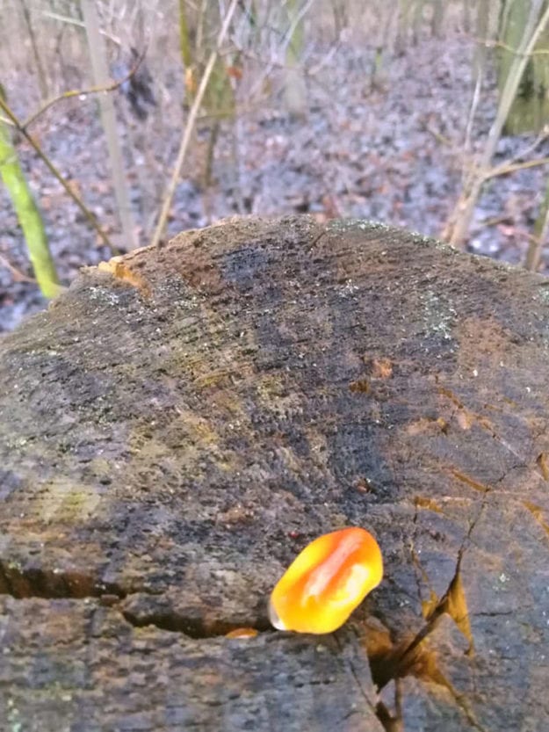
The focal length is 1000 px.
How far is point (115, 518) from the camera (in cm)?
79.5
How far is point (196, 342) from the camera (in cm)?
91.3
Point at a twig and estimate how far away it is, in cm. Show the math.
Location: (83, 92)
Edges: (21, 124), (144, 57)
Apparent size = √((144 - 21)² + (124 - 57)²) = 140 px
Real size ≈ 20.0 cm
Distance from the camera = focal length · real size / apparent size = 1000 · 20.0 / 140 = 142.9 cm
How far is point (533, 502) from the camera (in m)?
0.83
